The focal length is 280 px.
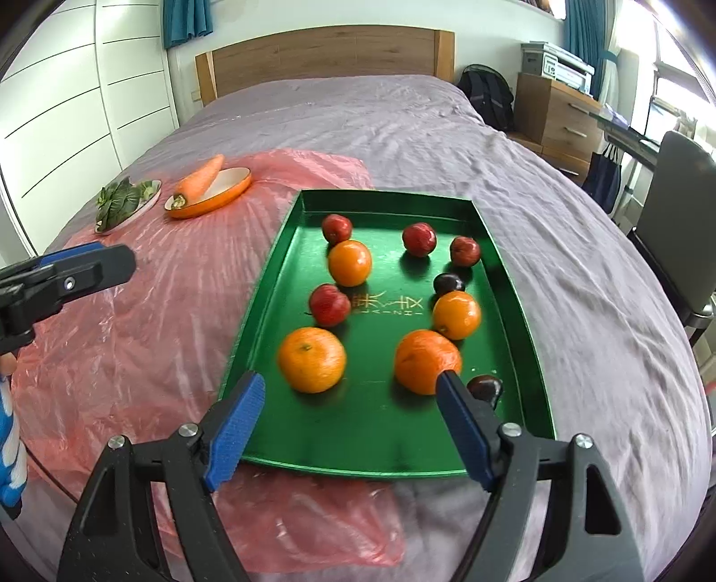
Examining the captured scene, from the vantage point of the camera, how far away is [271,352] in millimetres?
208

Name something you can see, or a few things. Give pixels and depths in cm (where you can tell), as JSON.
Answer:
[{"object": "bed", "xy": [604, 287]}, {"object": "green tray", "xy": [524, 331], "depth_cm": 18.4}]

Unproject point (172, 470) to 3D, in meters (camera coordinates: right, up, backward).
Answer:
(-0.047, -0.046, -0.052)

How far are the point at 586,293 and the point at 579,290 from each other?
0.033 ft

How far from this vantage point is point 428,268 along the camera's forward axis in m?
0.268

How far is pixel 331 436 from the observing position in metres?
0.164

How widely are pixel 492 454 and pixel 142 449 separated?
10.7 cm

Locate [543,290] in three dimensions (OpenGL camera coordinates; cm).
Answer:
(19.9, 0.9, -23.4)

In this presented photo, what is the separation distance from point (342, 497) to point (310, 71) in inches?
69.64

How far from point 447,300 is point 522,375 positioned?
86 mm

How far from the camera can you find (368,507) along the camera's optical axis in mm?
122

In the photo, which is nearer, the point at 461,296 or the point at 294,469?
the point at 294,469

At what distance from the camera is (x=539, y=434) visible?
13.9 cm

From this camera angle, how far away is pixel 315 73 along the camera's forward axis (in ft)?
3.852

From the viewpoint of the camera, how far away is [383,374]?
19.4 cm

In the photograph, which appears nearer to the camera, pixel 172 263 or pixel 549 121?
pixel 172 263

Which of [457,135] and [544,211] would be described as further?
[457,135]

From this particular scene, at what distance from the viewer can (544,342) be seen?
19.6 cm
